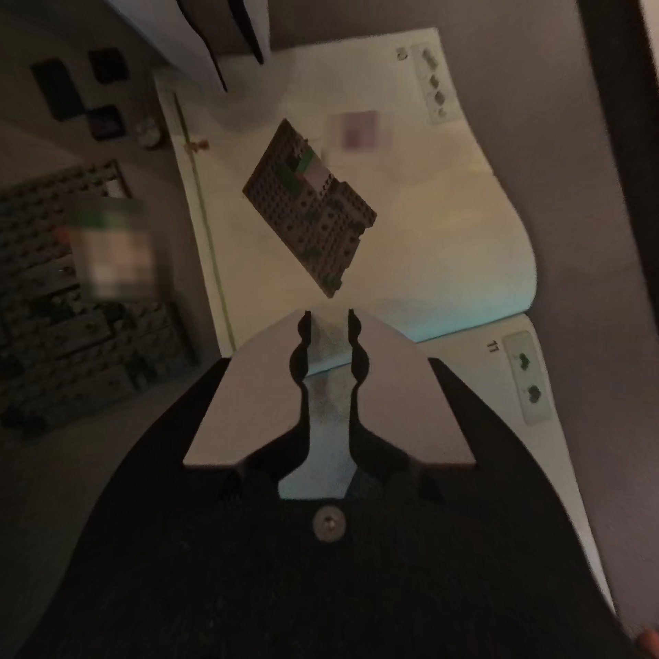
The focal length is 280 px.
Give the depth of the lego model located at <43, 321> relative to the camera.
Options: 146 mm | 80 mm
146 mm
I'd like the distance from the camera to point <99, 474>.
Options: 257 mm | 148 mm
148 mm
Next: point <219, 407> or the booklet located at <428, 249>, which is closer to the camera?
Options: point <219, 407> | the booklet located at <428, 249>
point <219, 407>
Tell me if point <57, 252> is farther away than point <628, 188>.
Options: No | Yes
No
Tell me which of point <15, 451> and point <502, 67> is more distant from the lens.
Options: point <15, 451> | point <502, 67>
point <502, 67>
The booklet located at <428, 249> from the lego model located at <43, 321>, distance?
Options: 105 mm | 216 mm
216 mm
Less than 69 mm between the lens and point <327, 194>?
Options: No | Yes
No
